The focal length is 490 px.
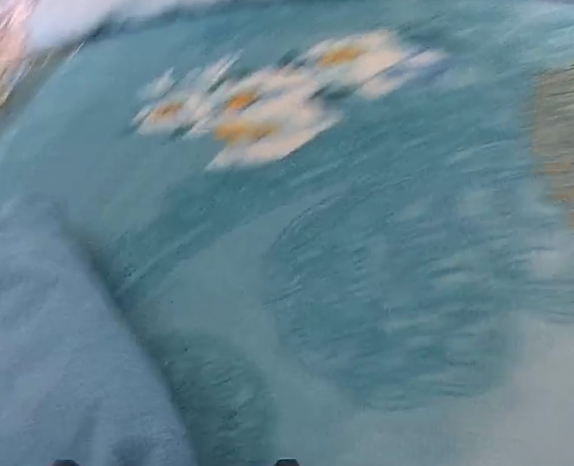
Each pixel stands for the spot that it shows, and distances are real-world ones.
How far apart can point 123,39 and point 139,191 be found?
0.286 m

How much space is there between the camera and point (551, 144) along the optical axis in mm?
220

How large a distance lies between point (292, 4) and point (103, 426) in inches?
15.08

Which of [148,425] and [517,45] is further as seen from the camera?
[517,45]

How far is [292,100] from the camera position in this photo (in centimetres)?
30.6

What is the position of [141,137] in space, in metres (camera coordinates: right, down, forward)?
(-0.100, -0.071, 0.339)

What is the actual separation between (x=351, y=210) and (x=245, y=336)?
3.07 inches

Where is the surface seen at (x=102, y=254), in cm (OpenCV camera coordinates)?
(-10.4, 1.0, 26.5)

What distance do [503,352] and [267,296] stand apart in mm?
100

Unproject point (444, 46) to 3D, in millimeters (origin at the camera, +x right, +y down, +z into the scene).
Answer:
(108, -126, 299)

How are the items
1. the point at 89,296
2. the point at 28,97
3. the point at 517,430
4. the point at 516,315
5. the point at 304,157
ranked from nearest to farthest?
1. the point at 517,430
2. the point at 516,315
3. the point at 89,296
4. the point at 304,157
5. the point at 28,97

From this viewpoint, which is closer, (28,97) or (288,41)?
(288,41)

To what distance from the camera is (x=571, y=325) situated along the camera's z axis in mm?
160

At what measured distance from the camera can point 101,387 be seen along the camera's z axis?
0.163m

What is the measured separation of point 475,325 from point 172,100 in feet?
0.909

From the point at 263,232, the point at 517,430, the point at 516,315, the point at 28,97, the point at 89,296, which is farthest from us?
the point at 28,97

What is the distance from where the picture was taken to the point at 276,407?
172 millimetres

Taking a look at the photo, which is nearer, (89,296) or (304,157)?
(89,296)

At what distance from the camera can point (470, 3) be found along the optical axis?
1.073ft

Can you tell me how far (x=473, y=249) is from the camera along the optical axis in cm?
19.4

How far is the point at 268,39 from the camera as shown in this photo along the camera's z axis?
376 millimetres

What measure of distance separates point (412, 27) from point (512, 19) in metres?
0.075

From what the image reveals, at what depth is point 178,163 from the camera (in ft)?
0.986
